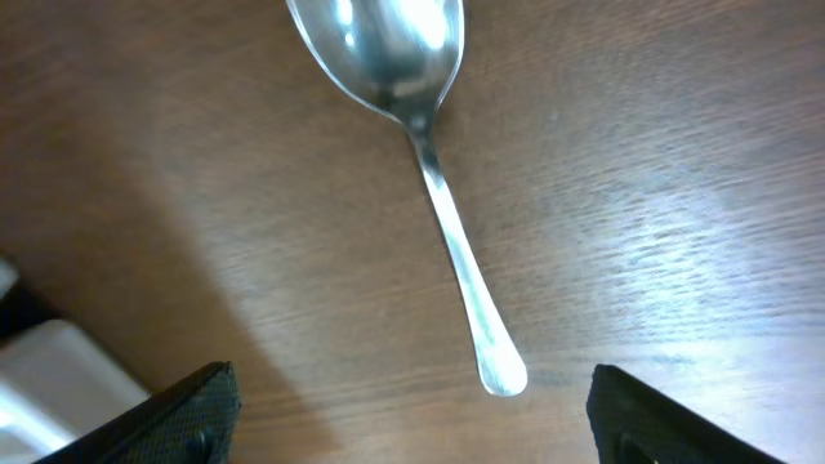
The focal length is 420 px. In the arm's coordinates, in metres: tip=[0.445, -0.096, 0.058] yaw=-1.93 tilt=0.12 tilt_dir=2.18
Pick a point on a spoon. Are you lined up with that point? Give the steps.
Spoon: at (384, 44)
Where the gripper would land: (422, 237)
Error right in the picture ≈ -0.012 m
Error up in the picture ≈ 0.065 m
Picture right, in the arm's axes = (cos(yaw), sin(yaw)) = (cos(-1.93), sin(-1.93)) = (-0.352, -0.936)
Picture up, in the arm's axes = (-sin(yaw), cos(yaw)) = (0.936, -0.352)
Move = error right × picture right + error up × picture up = -0.012 × (-0.352, -0.936) + 0.065 × (0.936, -0.352) = (0.065, -0.012) m
New position = tip + move = (0.445, -0.096) + (0.065, -0.012) = (0.510, -0.108) m
Distance to move = √(0.065² + (-0.012)²) = 0.066 m
Lined up (within 0.02 m)? 0.066 ≥ 0.02, so no
